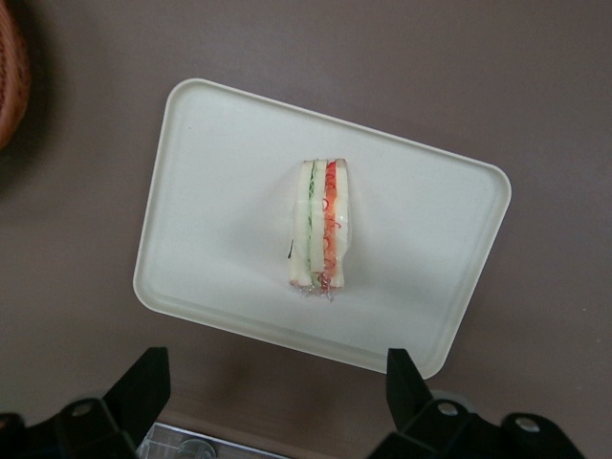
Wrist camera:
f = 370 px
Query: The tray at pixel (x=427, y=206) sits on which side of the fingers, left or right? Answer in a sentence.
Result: Horizontally, the tray is offset from the gripper to the right.
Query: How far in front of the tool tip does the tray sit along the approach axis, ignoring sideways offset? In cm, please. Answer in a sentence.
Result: The forward offset of the tray from the gripper's fingertips along the approach axis is 25.3 centimetres.
